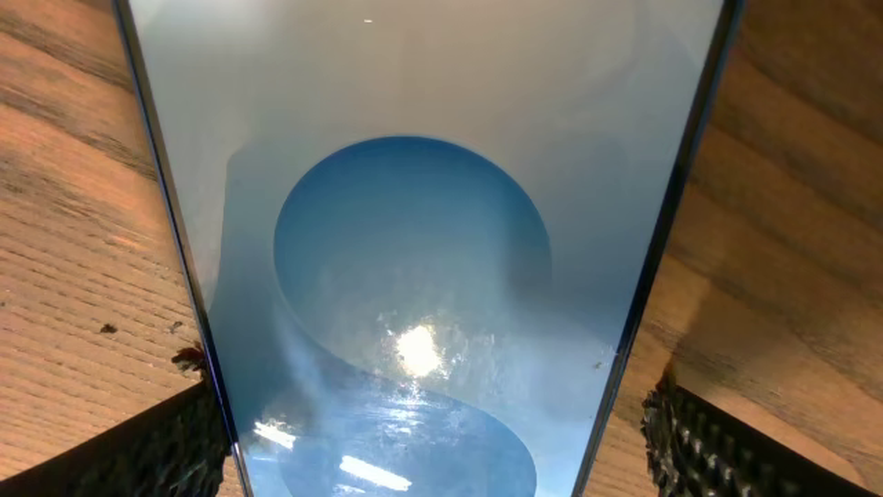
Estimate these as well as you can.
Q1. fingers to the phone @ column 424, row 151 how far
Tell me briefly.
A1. The Euclidean distance from the gripper fingertips to the phone @ column 424, row 151 is 2.2 inches.

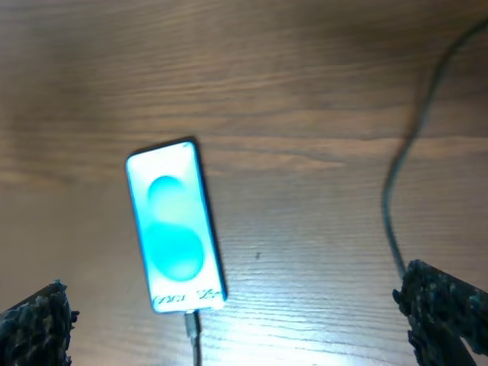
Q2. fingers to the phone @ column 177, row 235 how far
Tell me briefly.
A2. The Euclidean distance from the gripper fingertips to the phone @ column 177, row 235 is 8.8 inches.

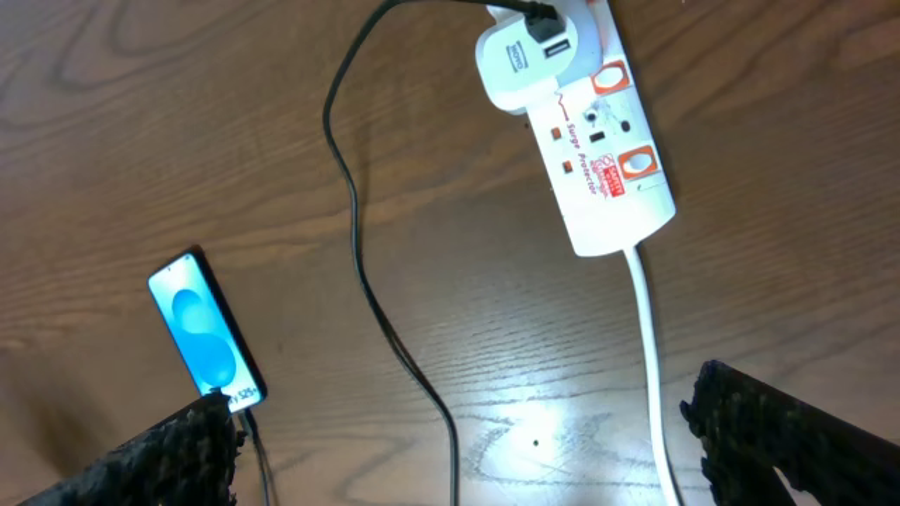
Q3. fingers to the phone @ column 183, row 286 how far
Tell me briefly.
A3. The Euclidean distance from the gripper fingertips to the phone @ column 183, row 286 is 16.7 inches.

